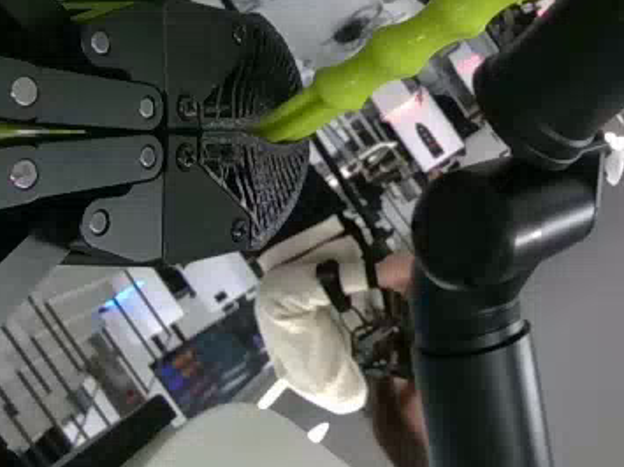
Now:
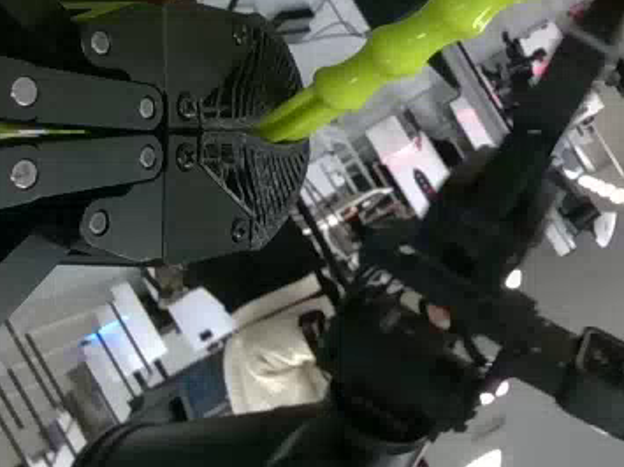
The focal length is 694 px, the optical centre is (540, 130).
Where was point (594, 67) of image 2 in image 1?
moved
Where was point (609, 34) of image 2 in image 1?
moved
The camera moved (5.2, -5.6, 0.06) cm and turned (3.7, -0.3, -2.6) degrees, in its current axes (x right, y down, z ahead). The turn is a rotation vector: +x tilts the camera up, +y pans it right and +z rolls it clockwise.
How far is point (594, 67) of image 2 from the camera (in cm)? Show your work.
Same point in image 1: it moved, so can't triangulate
Depth ≈ 33.6 cm
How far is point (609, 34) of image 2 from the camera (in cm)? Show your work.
Same point in image 1: it moved, so can't triangulate
Depth ≈ 32.9 cm
